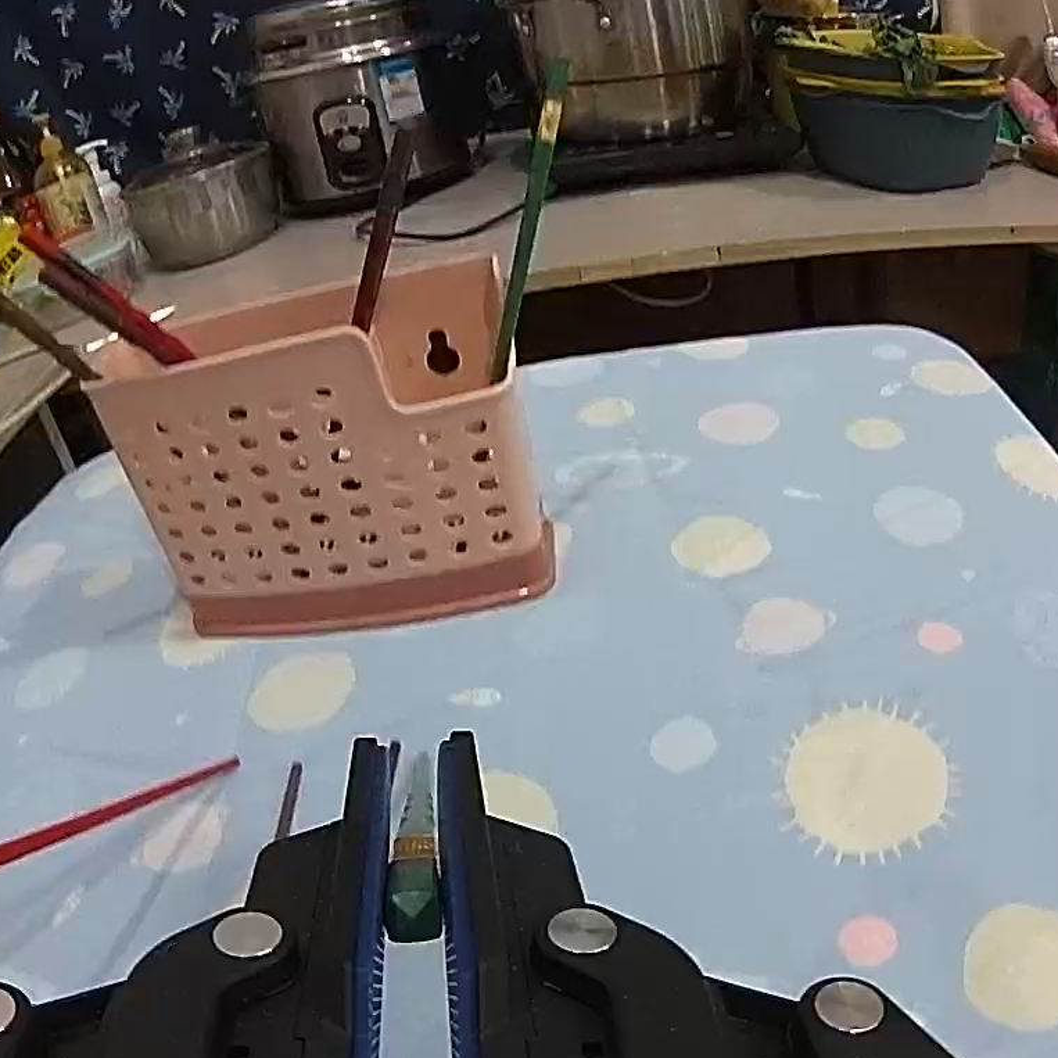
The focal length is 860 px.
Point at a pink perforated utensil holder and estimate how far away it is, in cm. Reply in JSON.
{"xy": [323, 477], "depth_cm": 36.7}
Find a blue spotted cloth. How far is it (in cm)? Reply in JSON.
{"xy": [115, 27], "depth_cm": 106.3}
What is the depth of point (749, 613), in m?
0.350
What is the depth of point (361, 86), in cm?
85.6
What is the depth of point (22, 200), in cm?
103.8
